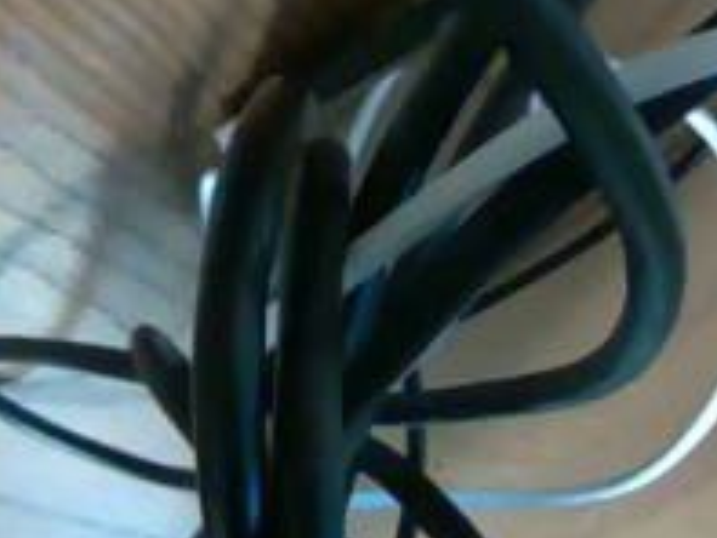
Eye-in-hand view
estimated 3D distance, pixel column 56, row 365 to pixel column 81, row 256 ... 27 millimeters
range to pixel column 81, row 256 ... 219 millimeters
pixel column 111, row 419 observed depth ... 292 millimeters
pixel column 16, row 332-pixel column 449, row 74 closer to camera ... Pixel column 449, row 74
